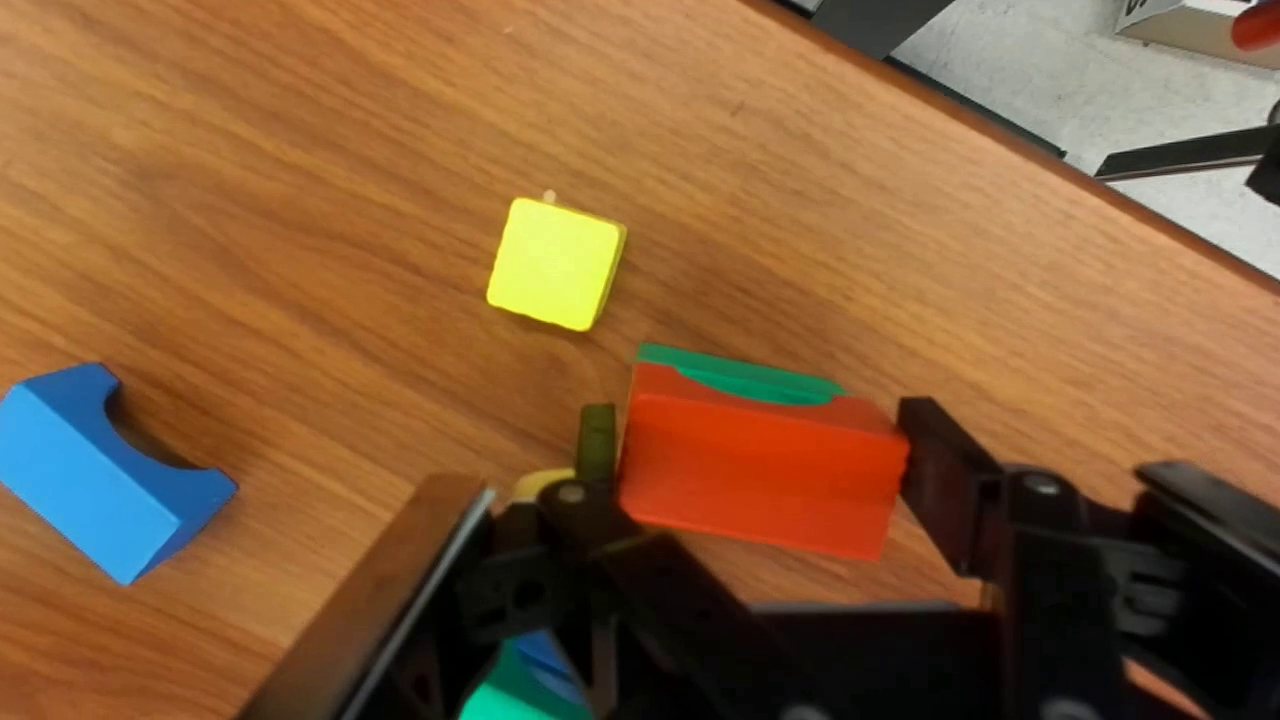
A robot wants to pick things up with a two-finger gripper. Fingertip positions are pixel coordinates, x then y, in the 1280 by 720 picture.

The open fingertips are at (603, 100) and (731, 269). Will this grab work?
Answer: No

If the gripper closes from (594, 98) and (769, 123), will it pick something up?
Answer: No

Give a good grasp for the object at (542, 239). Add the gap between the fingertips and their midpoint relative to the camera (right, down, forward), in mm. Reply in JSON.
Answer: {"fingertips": [[481, 235], [649, 289]], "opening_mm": 52, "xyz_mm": [-22, -29, 214]}

